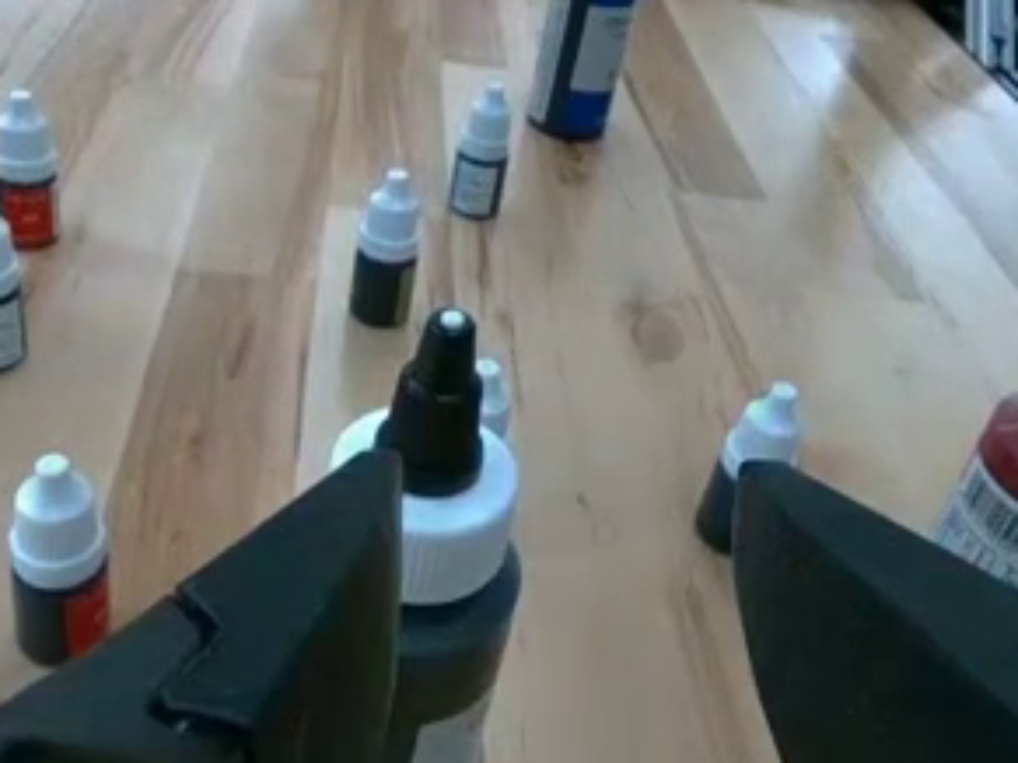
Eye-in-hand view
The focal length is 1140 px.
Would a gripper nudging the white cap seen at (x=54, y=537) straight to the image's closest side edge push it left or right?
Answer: left
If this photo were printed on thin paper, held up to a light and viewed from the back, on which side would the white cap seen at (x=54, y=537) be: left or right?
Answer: right
